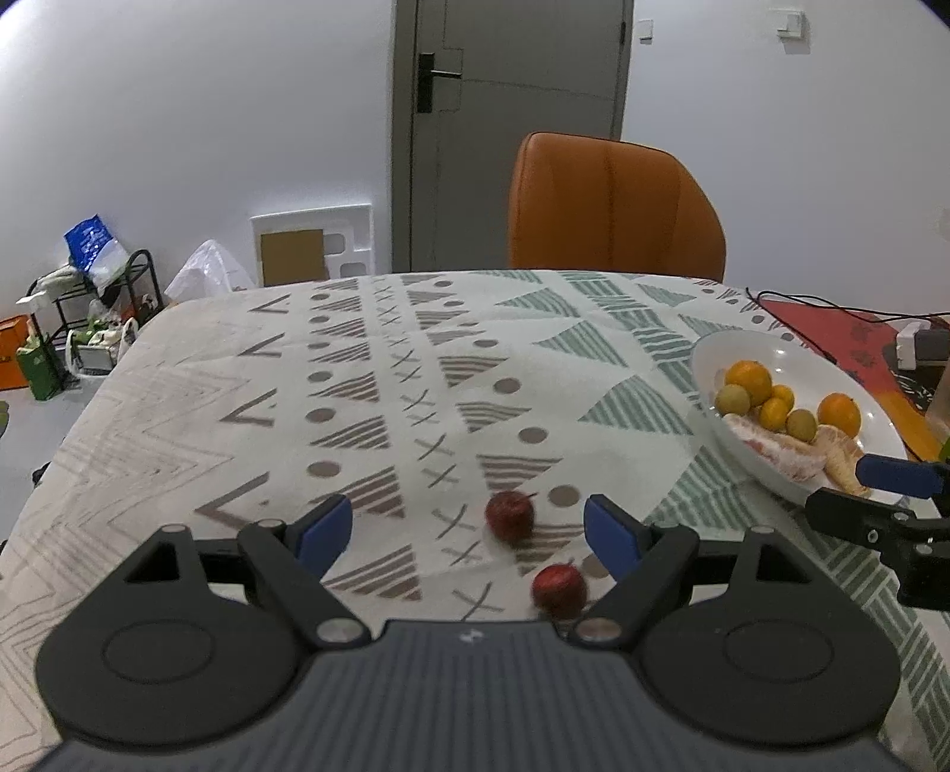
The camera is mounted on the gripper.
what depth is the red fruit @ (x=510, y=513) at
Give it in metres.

0.202 m

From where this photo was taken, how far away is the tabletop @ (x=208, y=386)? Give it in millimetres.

291 mm

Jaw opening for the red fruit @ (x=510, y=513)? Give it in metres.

0.023 m

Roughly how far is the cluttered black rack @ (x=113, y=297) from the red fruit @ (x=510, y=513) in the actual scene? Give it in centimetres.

182.1 cm

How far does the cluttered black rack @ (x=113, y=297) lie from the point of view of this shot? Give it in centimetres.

126.9 cm

